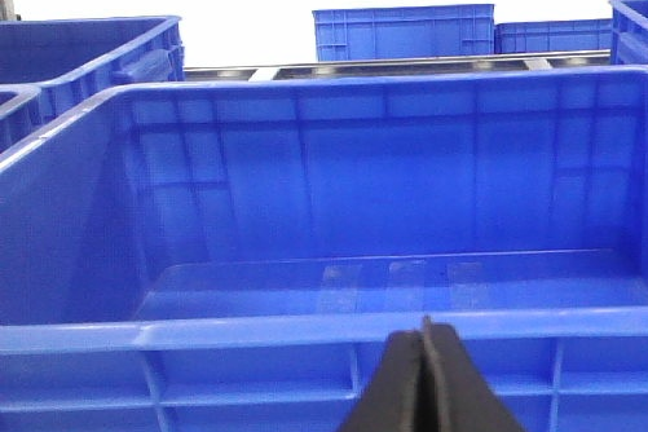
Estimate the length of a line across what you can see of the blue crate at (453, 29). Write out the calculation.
Physical size ≈ 42.5 cm
Edge pixels: (315, 35), (492, 29)
Size in the image = √((492 − 315)² + (35 − 29)²) = 177 px
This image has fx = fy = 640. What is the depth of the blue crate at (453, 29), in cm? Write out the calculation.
Distance = focal length × physical size ÷ size in the image = 640 × 42.5 ÷ 177 = 153.7 cm
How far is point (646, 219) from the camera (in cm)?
49.9
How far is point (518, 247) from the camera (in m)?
0.549
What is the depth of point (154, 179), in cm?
51.9
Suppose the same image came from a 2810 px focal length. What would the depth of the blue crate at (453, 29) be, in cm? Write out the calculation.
Distance = focal length × physical size ÷ size in the image = 2810 × 42.5 ÷ 177 = 674.7 cm
